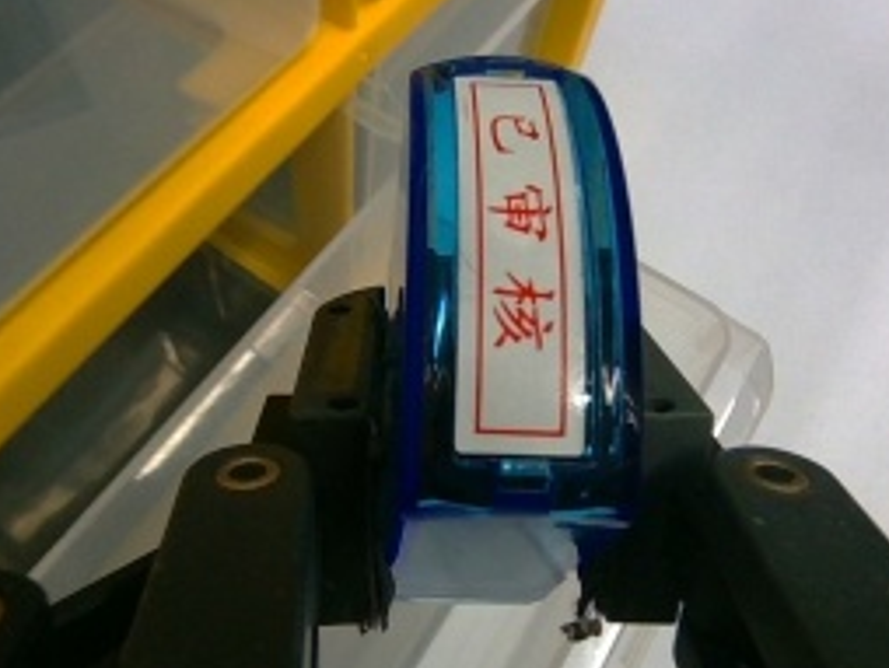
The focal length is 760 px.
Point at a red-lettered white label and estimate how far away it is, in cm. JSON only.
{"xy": [523, 295], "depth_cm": 7.2}
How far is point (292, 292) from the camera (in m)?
0.13
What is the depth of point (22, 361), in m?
0.10
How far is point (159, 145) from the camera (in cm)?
11.5
